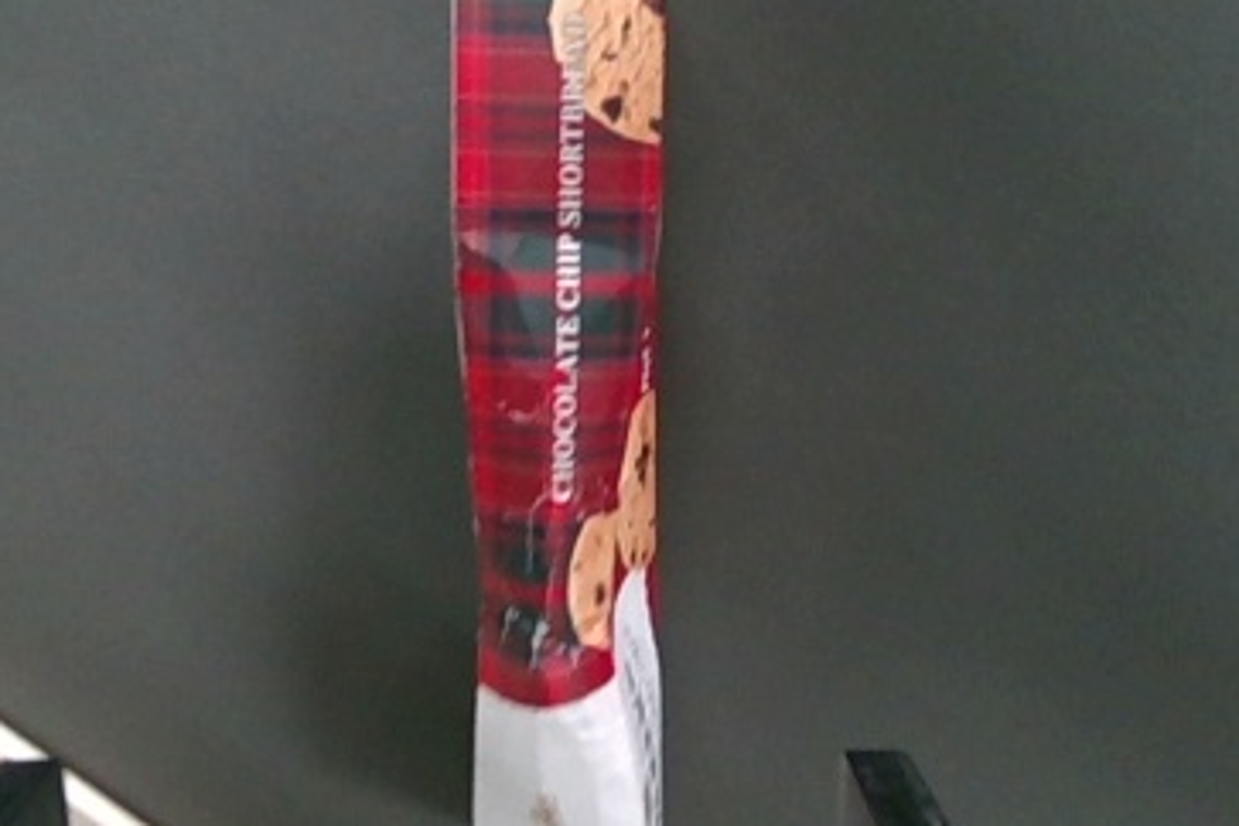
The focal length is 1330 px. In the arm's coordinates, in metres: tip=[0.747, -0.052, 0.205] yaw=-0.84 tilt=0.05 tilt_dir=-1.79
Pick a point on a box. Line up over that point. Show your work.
Box: pixel (561, 493)
Where the gripper would land: (463, 482)
Error right in the image ≈ 0.019 m
Error up in the image ≈ -0.001 m
Image right, in the arm's axes = (cos(yaw), sin(yaw)) = (cos(-0.84), sin(-0.84)) = (0.667, -0.745)
Image up, in the arm's axes = (-sin(yaw), cos(yaw)) = (0.745, 0.667)
Move = error right × image right + error up × image up = 0.019 × (0.667, -0.745) + (-0.001) × (0.745, 0.667) = (0.012, -0.015) m
Target = tip + move = (0.747, -0.052) + (0.012, -0.015) = (0.759, -0.067) m
Distance to move = √(0.012² + (-0.015)²) = 0.019 m
Lined up to begin with (within 0.02 m)? 0.019 < 0.02, so yes
